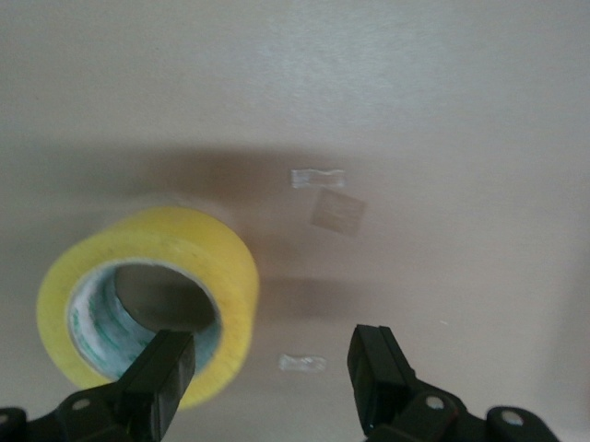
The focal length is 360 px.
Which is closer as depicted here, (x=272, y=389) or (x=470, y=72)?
(x=470, y=72)

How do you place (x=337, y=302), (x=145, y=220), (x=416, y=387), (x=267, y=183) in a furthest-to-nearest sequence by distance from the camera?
(x=337, y=302) → (x=267, y=183) → (x=145, y=220) → (x=416, y=387)

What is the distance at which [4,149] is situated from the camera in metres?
0.204

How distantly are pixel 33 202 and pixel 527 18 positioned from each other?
30.0 centimetres

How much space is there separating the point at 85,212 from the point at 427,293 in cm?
22.2

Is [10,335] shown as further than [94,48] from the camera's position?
Yes

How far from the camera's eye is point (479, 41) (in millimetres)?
194

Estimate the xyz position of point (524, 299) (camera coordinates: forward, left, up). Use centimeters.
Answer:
(23.8, -15.2, -5.2)

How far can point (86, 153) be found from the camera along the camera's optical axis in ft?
0.674

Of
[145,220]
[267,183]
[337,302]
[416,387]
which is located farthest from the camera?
[337,302]

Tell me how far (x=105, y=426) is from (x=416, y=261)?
18.8 centimetres

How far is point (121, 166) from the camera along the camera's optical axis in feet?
0.683

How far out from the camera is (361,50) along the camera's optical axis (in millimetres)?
194

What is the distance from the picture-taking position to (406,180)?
0.701 ft

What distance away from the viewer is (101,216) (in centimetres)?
21.6

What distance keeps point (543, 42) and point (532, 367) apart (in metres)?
0.214

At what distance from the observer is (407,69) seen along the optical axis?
197mm

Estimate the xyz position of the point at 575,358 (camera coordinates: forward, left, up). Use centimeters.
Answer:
(25.2, -19.8, -9.7)

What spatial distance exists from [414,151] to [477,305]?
0.114 meters

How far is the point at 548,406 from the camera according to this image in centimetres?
26.3

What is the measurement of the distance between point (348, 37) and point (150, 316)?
0.210 metres

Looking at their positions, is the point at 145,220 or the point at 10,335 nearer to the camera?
the point at 145,220

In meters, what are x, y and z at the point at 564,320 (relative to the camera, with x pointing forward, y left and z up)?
(0.243, -0.184, -0.068)
